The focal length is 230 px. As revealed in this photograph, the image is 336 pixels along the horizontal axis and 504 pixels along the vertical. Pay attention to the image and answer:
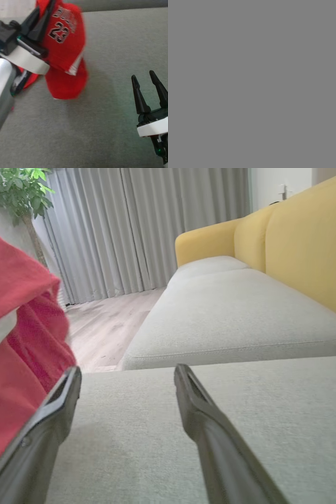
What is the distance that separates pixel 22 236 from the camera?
3015 mm

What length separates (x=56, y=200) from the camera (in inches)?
134.49

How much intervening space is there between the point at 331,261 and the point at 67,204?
12.466 ft

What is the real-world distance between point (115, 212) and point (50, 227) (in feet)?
3.655

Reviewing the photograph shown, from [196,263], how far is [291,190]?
2.722 feet

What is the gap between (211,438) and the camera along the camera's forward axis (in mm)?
71

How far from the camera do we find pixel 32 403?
17.9 centimetres

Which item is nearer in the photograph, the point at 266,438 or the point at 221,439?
the point at 221,439

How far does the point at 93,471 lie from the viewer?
8.53 inches

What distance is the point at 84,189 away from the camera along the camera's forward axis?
3.343 metres

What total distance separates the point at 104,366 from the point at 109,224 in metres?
2.886

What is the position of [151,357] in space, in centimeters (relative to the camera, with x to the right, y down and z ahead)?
(-4.4, 5.6, 59.6)

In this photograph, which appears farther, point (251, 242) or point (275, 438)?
point (251, 242)

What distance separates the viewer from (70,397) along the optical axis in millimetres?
85

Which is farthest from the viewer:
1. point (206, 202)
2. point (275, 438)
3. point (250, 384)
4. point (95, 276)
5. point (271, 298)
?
point (95, 276)

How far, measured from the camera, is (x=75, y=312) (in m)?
3.224

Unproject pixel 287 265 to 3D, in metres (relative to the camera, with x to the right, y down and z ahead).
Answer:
(0.499, -0.297, 1.104)

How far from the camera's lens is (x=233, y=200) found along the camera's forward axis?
10.803 ft

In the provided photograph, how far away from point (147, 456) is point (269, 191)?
2.748 m

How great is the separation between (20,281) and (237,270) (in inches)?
56.52

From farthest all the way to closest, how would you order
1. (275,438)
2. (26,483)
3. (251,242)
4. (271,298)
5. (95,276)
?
1. (95,276)
2. (251,242)
3. (271,298)
4. (275,438)
5. (26,483)

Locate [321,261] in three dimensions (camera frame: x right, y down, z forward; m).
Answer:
(0.454, -0.222, 0.790)
